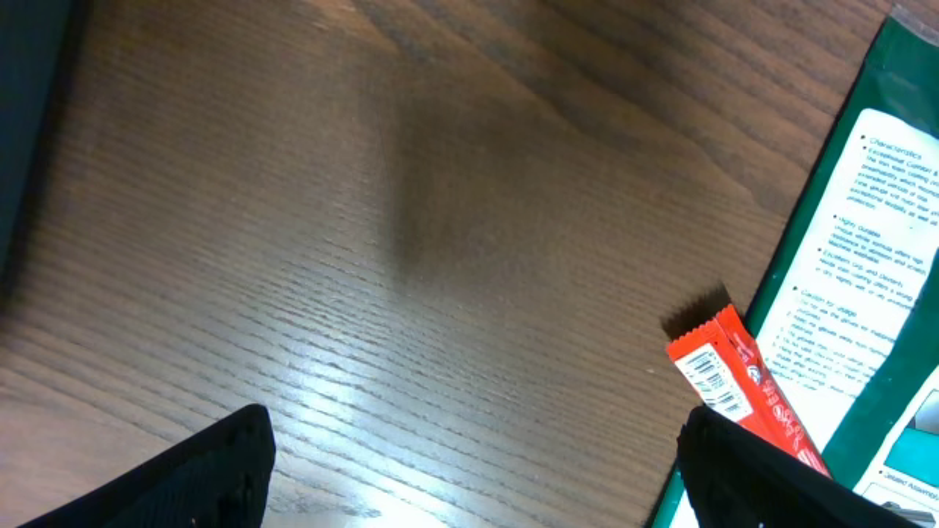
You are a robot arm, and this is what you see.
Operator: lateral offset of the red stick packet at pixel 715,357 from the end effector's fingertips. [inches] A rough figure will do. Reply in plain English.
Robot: To be in line with the red stick packet at pixel 715,357, the fingertips should slide 4 inches right.
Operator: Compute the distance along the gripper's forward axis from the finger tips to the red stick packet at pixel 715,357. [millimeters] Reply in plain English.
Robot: For the fingertips to be even with the red stick packet at pixel 715,357, the arm must advance 85 millimeters.
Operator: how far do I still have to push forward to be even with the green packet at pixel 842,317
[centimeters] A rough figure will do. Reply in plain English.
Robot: The forward offset of the green packet at pixel 842,317 from the gripper's fingertips along the gripper's axis is 10 centimeters.
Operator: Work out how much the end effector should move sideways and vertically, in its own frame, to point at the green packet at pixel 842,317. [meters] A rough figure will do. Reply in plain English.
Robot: To line the gripper up with the green packet at pixel 842,317 in its own frame, it should move 0.15 meters right and 0.03 meters down.
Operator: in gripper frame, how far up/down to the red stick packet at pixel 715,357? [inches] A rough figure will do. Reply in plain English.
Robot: The up/down offset of the red stick packet at pixel 715,357 from the tool axis, in gripper coordinates, is 2 inches down.
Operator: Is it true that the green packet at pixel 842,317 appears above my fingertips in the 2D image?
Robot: Yes.
